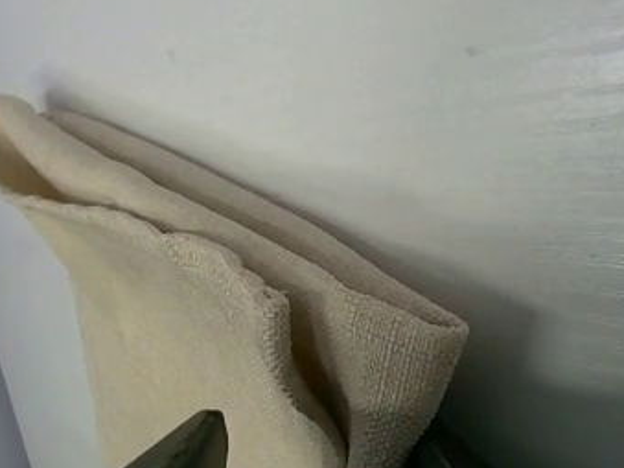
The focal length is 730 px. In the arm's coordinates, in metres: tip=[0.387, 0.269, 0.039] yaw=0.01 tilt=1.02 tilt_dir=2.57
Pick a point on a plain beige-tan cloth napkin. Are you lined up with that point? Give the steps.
Plain beige-tan cloth napkin: pixel (216, 301)
Going straight down, the gripper lands at: (315, 423)
Offset right in the picture ≈ -0.029 m
Offset up in the picture ≈ 0.019 m
Picture right, in the arm's axes = (cos(yaw), sin(yaw)) = (cos(0.01), sin(0.01)) = (1.000, 0.010)
Picture up, in the arm's axes = (-sin(yaw), cos(yaw)) = (-0.010, 1.000)
Move = offset right * picture right + offset up * picture up = -0.029 * (1.000, 0.010) + 0.019 * (-0.010, 1.000) = (-0.029, 0.019) m
Target = tip + move = (0.387, 0.269) + (-0.029, 0.019) = (0.358, 0.288) m
Distance to move = sqrt((-0.029)^2 + 0.019^2) = 0.035 m
Lined up (within 0.02 m)? 0.035 >= 0.02, so no
